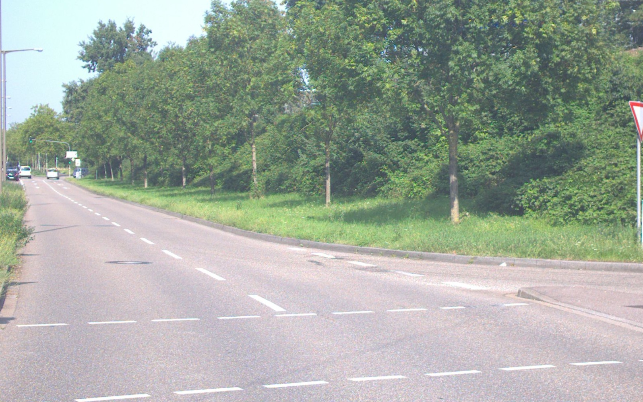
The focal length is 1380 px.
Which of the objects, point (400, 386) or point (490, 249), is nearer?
point (400, 386)

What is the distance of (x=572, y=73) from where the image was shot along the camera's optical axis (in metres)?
33.8

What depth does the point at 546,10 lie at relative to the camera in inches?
1215

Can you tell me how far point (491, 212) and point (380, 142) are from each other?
742 inches

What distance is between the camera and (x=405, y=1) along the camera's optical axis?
3170cm

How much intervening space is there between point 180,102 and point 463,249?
163 ft

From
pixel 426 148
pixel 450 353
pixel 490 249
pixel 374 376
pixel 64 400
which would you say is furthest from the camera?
pixel 426 148

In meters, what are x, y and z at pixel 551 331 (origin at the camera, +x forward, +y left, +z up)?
(14.03, -2.35, -1.32)

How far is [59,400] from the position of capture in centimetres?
969

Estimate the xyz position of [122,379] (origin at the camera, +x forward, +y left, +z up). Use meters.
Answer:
(10.63, 1.53, -1.36)

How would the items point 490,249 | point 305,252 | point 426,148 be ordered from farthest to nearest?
point 426,148 → point 305,252 → point 490,249

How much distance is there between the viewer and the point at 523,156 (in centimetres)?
4263

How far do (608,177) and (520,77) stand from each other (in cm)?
376

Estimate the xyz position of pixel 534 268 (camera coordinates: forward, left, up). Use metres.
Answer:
(24.96, -3.86, -1.22)

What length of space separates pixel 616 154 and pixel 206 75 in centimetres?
3024

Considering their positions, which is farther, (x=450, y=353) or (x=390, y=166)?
(x=390, y=166)

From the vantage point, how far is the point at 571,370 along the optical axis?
36.8 feet

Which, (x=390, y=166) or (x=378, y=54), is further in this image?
(x=390, y=166)

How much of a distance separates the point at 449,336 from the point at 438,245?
14296 millimetres

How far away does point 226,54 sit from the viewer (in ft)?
200

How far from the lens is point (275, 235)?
36.0 m

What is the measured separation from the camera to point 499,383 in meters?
10.5

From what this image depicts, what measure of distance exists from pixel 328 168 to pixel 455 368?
47.7 metres
